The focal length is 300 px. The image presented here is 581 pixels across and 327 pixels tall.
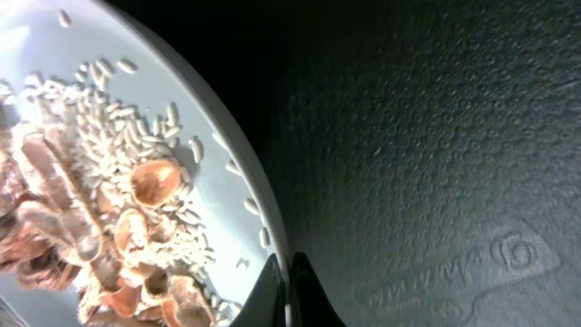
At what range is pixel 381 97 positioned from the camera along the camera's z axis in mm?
107

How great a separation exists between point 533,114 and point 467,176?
2.8cm

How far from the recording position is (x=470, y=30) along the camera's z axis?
90 mm

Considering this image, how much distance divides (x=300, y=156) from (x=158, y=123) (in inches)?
2.27

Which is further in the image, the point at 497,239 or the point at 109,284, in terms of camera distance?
the point at 109,284

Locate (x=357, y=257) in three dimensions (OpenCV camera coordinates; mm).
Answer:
(32, 45, 141)

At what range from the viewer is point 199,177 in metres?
0.113

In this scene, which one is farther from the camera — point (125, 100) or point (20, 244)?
point (20, 244)

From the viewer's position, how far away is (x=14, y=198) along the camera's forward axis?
135 millimetres

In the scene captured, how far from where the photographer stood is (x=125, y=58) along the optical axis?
0.103 m

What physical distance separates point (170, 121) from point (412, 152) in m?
0.091

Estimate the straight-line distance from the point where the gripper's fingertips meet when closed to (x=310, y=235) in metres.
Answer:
0.049

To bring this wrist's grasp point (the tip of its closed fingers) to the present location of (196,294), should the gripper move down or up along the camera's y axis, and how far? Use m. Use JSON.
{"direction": "down", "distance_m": 0.023}

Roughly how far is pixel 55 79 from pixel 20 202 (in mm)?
63

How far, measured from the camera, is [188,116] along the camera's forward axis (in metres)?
0.106

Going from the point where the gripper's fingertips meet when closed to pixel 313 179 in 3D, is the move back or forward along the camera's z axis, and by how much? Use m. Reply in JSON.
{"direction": "forward", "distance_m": 0.034}

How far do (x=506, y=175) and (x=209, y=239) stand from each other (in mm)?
114

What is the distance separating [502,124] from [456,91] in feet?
0.062

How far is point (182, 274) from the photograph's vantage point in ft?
0.418

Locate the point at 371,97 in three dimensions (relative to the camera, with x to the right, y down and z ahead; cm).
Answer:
(2.9, -2.4, 10.8)

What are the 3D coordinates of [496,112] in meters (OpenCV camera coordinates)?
(0.068, -0.017, 0.096)

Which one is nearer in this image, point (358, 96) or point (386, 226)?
point (358, 96)

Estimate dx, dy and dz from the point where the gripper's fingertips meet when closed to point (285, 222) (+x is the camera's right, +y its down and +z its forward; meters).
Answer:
(-0.002, -0.005, 0.049)

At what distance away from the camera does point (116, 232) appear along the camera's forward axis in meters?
0.129

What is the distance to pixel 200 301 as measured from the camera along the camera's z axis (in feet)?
0.417
